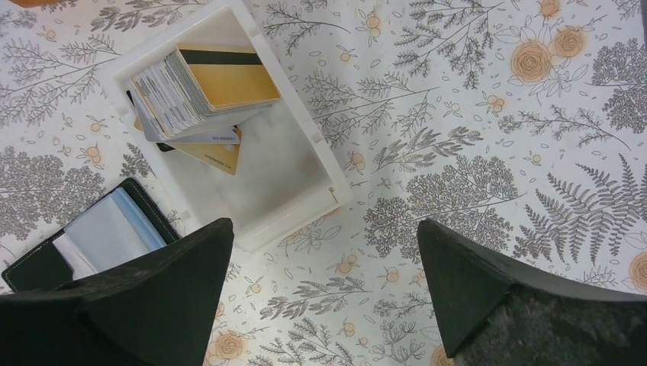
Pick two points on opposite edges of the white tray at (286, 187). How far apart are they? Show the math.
Real span ~ 18.1 cm
Opposite edges: (164, 30), (285, 235)
Span in the image = sqrt((285 - 164)**2 + (235 - 30)**2) = 238 px
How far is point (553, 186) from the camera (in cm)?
32.0
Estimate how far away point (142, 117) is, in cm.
24.1
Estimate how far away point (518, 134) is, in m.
0.32
